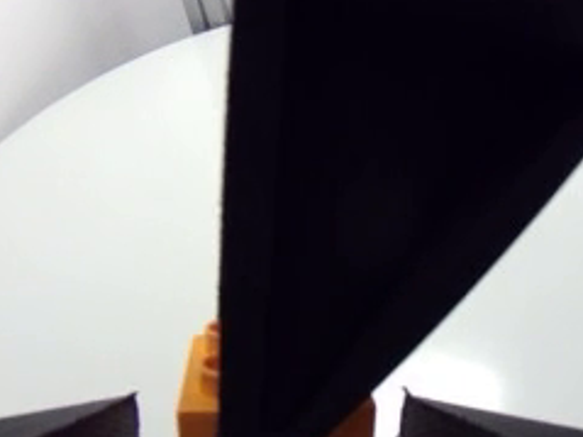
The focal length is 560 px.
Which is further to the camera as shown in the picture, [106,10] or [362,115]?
[106,10]

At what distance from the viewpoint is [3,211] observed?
585mm

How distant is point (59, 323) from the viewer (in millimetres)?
423

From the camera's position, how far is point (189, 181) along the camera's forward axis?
54.2 cm

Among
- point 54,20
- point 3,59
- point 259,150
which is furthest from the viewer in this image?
point 54,20

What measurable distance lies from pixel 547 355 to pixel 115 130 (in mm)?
558

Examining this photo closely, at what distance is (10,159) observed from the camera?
689 millimetres

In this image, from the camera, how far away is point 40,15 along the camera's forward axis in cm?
83.1

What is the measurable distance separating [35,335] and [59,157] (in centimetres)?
30.3

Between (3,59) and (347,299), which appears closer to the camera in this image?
(347,299)

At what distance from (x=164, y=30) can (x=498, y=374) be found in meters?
1.06

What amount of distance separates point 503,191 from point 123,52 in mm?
1113

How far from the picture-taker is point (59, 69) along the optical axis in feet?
2.94

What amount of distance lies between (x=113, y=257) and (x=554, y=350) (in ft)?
1.20

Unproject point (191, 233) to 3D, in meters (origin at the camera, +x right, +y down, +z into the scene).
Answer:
(-0.087, 0.012, 0.478)

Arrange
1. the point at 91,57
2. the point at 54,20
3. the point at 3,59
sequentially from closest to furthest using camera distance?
the point at 3,59 → the point at 54,20 → the point at 91,57

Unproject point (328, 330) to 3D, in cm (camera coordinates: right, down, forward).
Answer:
(0.4, 1.2, 6.0)

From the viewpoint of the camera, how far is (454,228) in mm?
54

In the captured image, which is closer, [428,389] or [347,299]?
[347,299]

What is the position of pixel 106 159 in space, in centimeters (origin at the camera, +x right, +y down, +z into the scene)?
(-21.4, -7.0, 61.8)

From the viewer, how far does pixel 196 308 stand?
1.335ft

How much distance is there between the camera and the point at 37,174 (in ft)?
2.07

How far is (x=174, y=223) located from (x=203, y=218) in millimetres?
28
